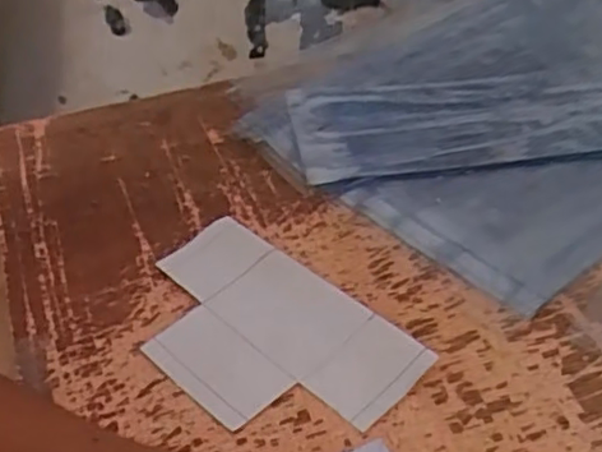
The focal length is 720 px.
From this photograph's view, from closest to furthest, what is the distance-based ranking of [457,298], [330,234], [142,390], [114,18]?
[142,390] → [457,298] → [330,234] → [114,18]

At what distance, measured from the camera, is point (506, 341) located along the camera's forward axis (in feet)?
1.277

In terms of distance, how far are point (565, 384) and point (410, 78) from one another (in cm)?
29.3

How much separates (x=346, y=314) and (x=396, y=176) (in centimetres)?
13.0

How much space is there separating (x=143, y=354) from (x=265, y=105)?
0.231 m

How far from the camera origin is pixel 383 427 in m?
0.348

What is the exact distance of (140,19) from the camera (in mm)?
966

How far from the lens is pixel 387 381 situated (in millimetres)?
364

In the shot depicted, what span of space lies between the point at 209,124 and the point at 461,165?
0.192 metres

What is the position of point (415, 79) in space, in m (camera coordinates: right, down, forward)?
(0.086, -0.108, 0.580)

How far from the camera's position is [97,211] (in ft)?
1.605

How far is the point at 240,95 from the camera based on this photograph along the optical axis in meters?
0.577

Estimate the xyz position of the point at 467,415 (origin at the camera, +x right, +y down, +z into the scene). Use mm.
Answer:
(83, 95, 353)

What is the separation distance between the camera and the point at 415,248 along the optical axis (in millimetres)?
448

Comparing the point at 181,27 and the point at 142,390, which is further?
the point at 181,27

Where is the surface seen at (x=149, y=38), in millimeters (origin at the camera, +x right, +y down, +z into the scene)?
(-198, -238, 979)

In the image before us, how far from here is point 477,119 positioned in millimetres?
537

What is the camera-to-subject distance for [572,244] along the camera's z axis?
448 millimetres

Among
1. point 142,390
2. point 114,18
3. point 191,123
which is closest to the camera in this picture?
point 142,390

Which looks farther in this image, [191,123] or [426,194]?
[191,123]

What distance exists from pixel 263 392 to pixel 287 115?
245 millimetres

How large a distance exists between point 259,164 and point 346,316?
0.539 feet

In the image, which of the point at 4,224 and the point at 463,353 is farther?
the point at 4,224
